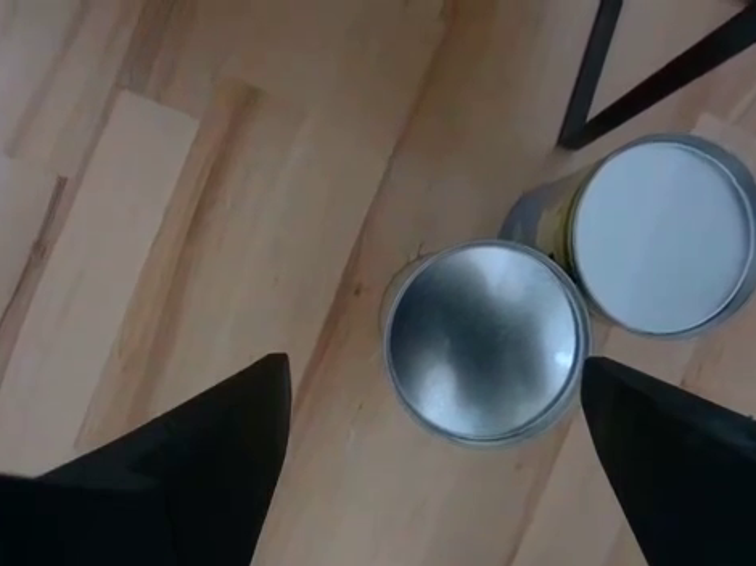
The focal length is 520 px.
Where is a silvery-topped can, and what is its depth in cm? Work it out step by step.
Position in the image: (486, 340)
Edge pixels: (385, 342), (589, 342)
Span in the image = 589 - 385 = 204 px
True span ≈ 6.9 cm
Depth = focal length × true span / span in the image = 520 × 6.9 / 204 = 17.6 cm
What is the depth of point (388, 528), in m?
0.266
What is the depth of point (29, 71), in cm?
25.0
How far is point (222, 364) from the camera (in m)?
0.259
